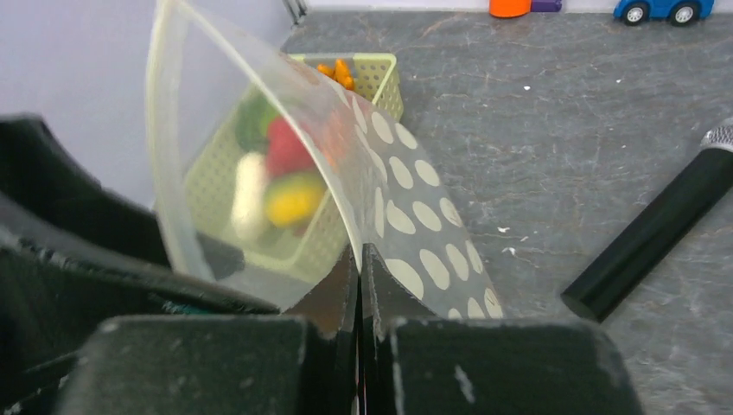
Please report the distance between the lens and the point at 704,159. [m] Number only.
0.327

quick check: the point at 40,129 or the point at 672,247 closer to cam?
point at 40,129

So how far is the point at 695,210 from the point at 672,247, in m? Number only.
0.036

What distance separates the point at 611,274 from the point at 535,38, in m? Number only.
0.350

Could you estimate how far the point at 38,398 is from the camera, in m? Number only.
0.097

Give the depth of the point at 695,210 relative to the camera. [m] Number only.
0.314

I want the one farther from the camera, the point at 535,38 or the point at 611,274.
point at 535,38

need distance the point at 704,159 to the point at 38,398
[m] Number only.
0.459

